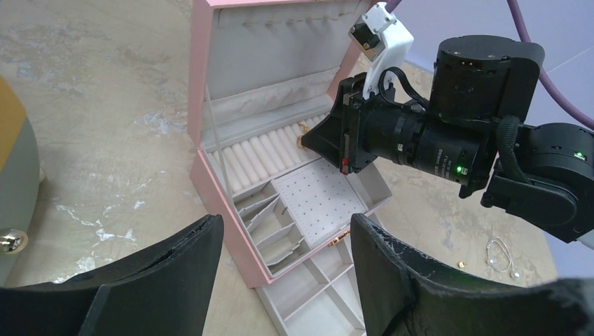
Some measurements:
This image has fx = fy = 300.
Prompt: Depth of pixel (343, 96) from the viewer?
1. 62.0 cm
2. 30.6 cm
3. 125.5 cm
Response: 2.

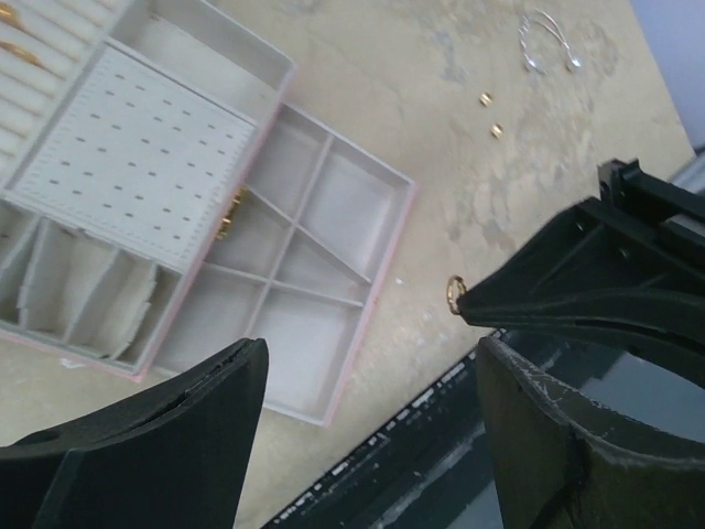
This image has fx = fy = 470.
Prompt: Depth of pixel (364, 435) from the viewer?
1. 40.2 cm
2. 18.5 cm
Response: 1.

